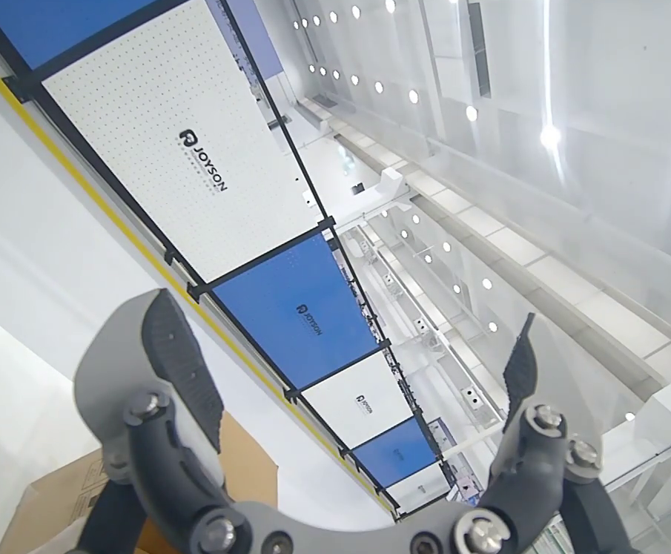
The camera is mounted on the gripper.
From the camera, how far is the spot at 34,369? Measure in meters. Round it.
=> 0.49 meters
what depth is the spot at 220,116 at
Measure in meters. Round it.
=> 2.15 meters
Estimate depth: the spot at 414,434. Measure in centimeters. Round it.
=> 456 centimeters
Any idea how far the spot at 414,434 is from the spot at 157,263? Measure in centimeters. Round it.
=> 381 centimeters
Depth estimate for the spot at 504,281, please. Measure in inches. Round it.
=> 429 inches
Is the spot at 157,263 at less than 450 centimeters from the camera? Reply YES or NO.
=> YES
